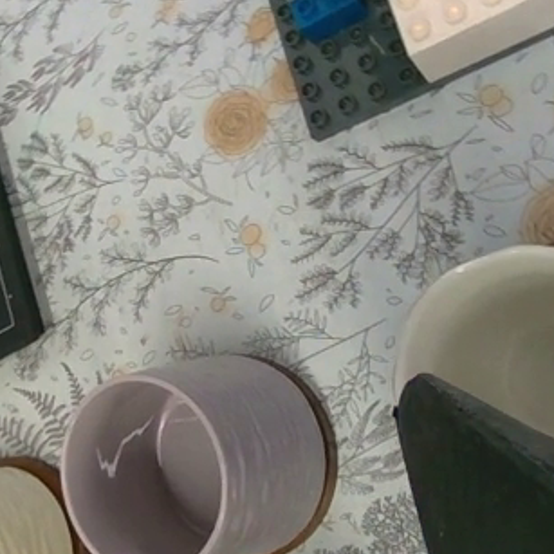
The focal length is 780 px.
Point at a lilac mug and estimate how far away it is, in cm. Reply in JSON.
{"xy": [186, 488], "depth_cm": 42.4}
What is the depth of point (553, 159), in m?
0.352
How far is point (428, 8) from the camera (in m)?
0.339
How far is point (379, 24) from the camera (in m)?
0.389
